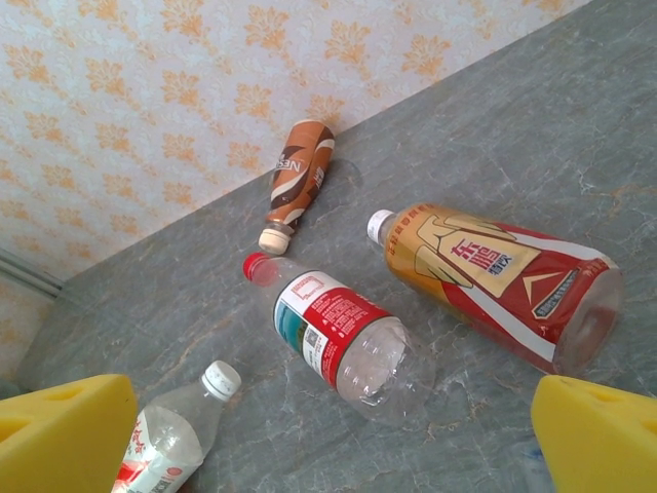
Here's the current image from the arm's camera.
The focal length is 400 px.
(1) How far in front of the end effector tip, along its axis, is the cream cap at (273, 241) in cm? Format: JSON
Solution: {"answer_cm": 33.1}
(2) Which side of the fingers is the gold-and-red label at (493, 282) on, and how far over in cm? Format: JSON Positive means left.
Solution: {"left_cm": -9.2}
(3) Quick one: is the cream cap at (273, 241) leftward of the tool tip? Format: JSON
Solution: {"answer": true}
